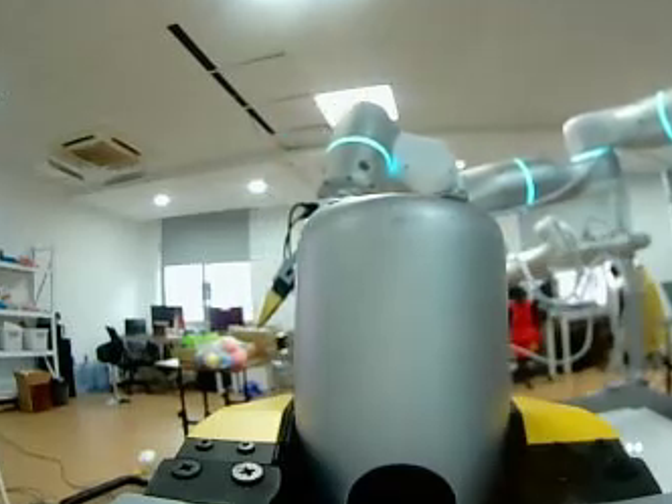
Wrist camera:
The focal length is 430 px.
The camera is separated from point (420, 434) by 0.08 m.
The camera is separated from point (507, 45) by 2.51 m.
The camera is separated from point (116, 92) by 2.81 m.
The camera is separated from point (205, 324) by 5.45 m.
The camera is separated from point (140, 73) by 2.62 m.
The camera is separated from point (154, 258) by 5.91 m.
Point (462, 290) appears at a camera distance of 0.09 m.
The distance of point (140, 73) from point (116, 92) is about 0.36 m.
